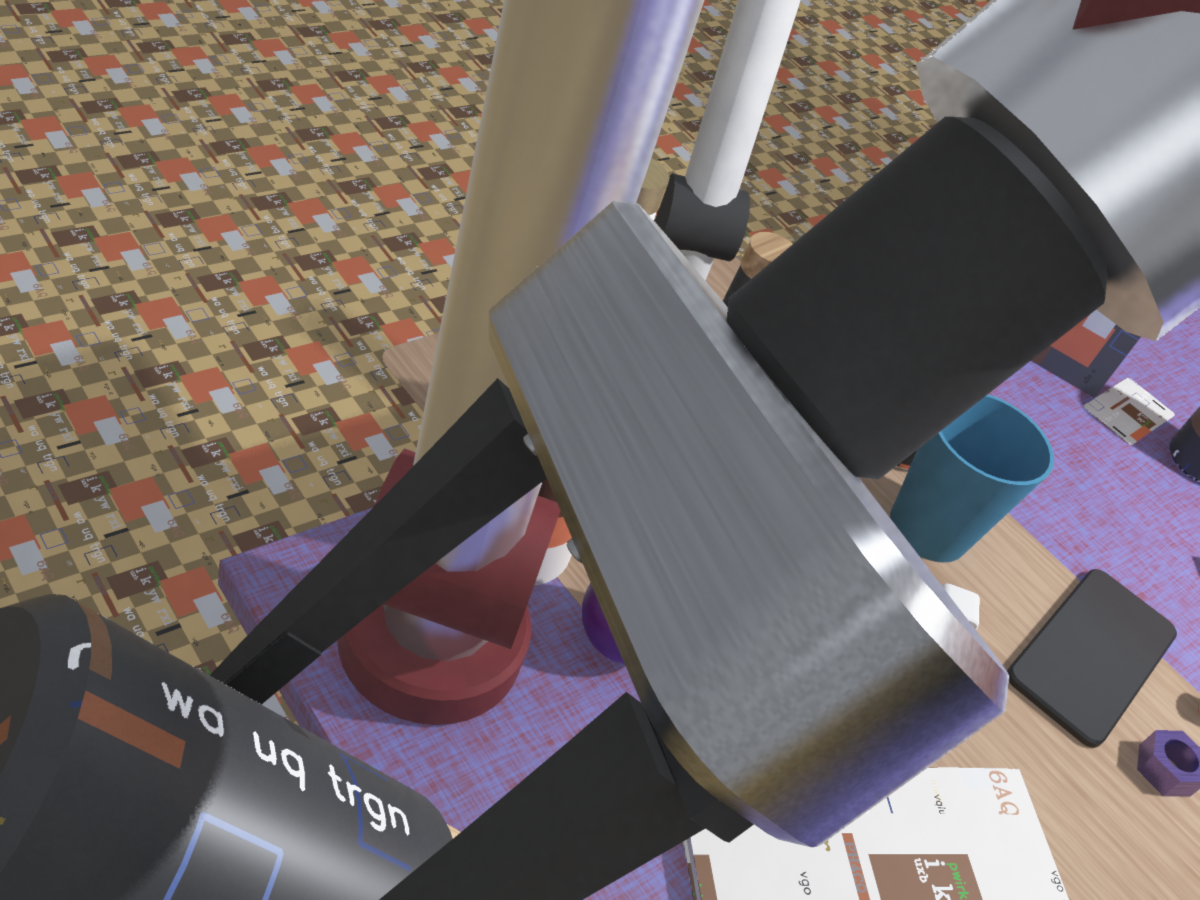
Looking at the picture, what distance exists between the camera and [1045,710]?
842 millimetres

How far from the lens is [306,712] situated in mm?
708

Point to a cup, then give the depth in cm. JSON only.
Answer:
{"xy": [962, 493], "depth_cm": 85.6}

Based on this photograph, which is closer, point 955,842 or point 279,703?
point 955,842

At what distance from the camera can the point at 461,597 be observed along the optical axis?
648 millimetres

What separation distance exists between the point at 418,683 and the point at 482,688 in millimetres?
37

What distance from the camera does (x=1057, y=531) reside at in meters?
0.98

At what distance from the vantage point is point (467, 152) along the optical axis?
222.8 centimetres

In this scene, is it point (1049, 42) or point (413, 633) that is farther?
point (413, 633)

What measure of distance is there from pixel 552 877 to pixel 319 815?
69 mm

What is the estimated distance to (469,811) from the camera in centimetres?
68.7

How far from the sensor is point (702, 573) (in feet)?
0.61

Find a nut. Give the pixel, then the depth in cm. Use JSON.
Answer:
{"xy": [1163, 769], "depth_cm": 81.5}

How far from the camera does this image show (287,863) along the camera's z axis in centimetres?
23.7

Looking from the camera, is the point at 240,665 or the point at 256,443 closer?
the point at 240,665

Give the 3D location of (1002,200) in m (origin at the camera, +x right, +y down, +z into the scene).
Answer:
(0.067, -0.041, 0.204)

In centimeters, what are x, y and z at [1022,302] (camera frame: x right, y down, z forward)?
(7.1, -2.5, 20.7)

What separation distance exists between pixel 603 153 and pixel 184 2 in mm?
2179

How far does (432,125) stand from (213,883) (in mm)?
2156
